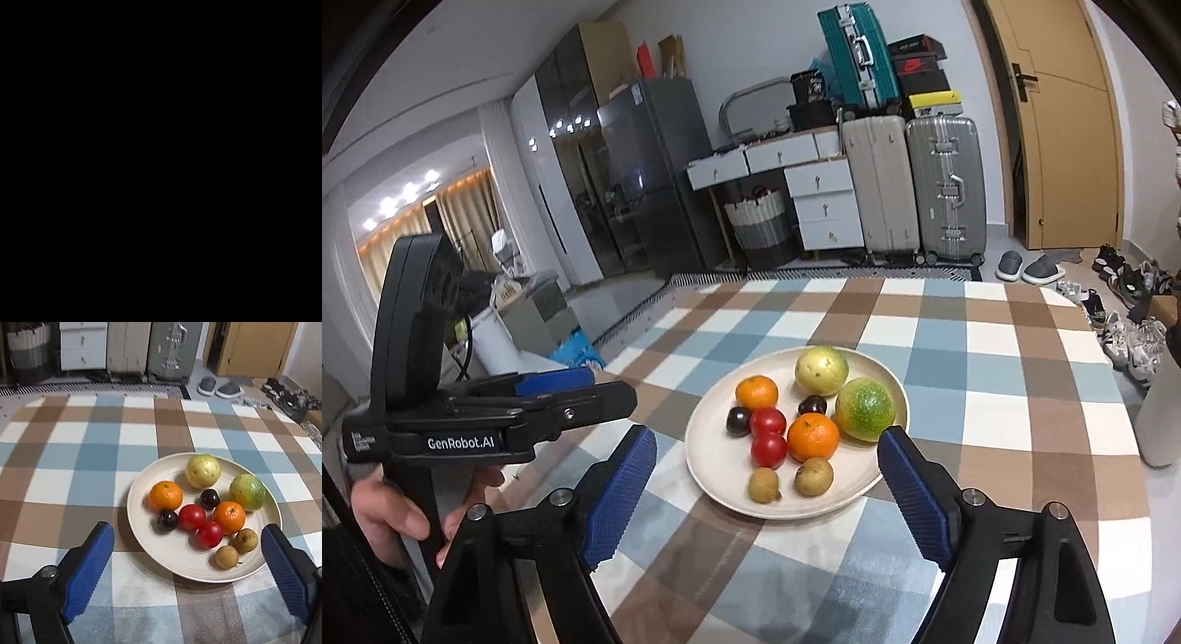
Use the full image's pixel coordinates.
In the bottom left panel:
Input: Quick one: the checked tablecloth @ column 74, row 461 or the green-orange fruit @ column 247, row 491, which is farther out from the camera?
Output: the checked tablecloth
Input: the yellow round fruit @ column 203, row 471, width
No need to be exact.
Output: 5 centimeters
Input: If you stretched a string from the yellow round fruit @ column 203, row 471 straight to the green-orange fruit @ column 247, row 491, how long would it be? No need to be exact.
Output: 6 centimeters
